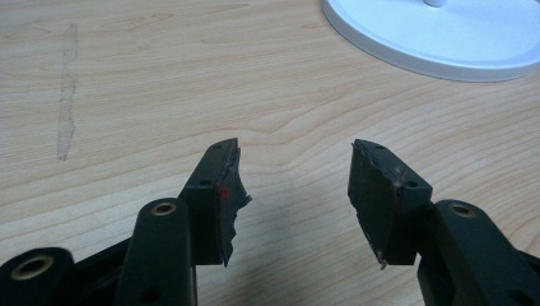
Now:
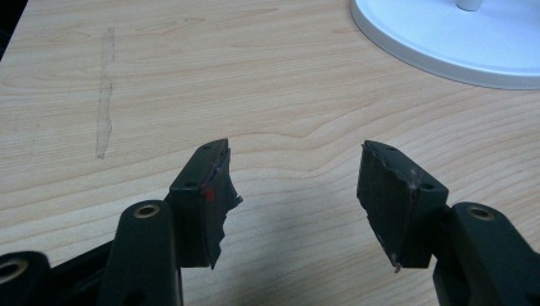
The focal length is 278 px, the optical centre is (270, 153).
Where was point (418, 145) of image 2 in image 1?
[386, 137]
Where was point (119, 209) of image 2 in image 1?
[82, 212]
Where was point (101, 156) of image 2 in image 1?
[63, 157]
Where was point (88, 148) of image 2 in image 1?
[49, 150]
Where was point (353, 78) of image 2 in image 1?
[323, 72]
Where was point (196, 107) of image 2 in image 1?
[164, 105]
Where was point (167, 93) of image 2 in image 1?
[134, 91]
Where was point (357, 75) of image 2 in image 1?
[327, 70]
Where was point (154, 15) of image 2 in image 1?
[120, 11]
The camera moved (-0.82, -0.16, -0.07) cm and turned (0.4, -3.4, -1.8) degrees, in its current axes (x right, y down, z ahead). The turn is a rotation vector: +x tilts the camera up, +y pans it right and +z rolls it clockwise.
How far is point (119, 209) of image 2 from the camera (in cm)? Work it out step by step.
In image 1: (82, 212)
Lens distortion: small
Without the rotation = (82, 212) rotated by (-0.4, 3.4, 1.8) degrees = (103, 206)
Parallax in x = 103 - 119 = -16 px
Pixels from centre = 103 - 270 = -167 px
Depth = (focal length * move right - pixels from centre * move ahead) / parallax = (278 * (-0.82) - (-167) * (-0.07)) / (-16) = (-227.96 - 11.69) / (-16) = -239.65 / (-16) = 15.0 cm
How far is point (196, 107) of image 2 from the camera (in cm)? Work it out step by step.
In image 1: (164, 105)
Lens distortion: small
Without the rotation = (164, 105) rotated by (-0.4, 3.4, 1.8) degrees = (184, 105)
Parallax in x = 184 - 196 = -12 px
Pixels from centre = 184 - 270 = -86 px
Depth = (focal length * move right - pixels from centre * move ahead) / parallax = (278 * (-0.82) - (-86) * (-0.07)) / (-12) = (-227.96 - 6.02) / (-12) = -233.98 / (-12) = 19.5 cm
